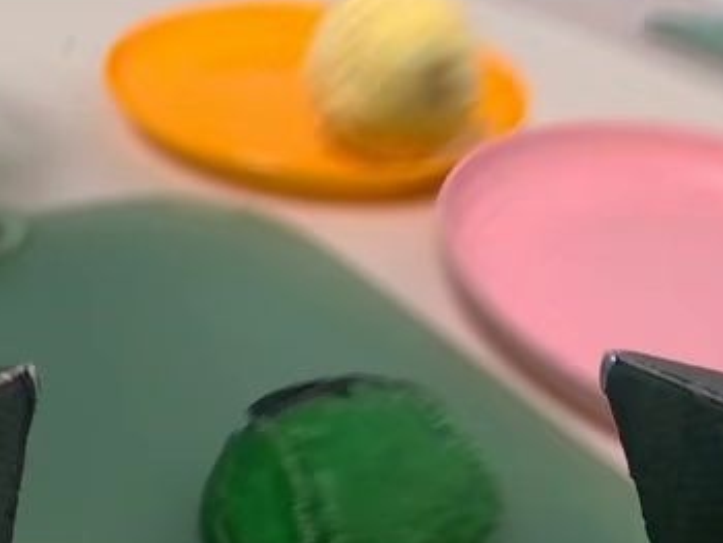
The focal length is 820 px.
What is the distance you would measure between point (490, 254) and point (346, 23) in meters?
0.110

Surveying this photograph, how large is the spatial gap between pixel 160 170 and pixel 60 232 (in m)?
0.063

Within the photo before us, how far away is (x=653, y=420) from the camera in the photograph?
9.3cm

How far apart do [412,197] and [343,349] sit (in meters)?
0.110

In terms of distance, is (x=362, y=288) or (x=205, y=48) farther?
(x=205, y=48)

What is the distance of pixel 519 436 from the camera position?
0.771 ft

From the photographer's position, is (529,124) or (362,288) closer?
(362,288)

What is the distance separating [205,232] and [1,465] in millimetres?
224

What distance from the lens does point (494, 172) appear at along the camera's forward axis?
35.4 cm

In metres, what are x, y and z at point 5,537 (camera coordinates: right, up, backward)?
(-0.038, -0.029, -0.082)

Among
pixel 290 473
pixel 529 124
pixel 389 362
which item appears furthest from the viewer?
pixel 529 124

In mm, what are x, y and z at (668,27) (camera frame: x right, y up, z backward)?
(192, 153, -562)

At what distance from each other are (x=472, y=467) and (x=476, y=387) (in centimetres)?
8.0

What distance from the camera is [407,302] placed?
0.282m

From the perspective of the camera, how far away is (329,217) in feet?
1.063

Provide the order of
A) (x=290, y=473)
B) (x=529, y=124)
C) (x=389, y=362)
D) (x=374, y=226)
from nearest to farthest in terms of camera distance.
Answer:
(x=290, y=473) < (x=389, y=362) < (x=374, y=226) < (x=529, y=124)

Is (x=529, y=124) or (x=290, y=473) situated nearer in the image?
(x=290, y=473)

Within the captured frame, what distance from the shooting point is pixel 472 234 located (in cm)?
31.7

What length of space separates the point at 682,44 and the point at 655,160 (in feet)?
0.681

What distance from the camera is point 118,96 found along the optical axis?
365 mm

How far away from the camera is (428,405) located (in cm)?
17.5

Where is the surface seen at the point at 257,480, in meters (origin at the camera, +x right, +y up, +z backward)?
(-0.020, -0.041, -0.155)

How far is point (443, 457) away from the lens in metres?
0.165
